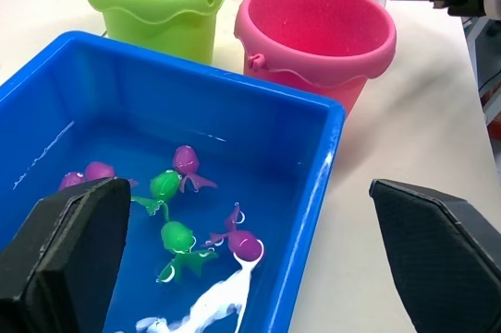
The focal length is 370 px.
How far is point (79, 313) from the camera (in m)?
0.06
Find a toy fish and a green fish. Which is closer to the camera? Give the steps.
Toy fish: at (187, 162), depth ≈ 24.9 cm
Green fish: at (178, 240), depth ≈ 21.5 cm
Depths: 21.5 < 24.9
Closer to the camera: green fish
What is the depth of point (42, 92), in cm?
22.9
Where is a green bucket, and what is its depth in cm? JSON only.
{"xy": [168, 19], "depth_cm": 26.4}
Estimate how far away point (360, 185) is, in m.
0.28
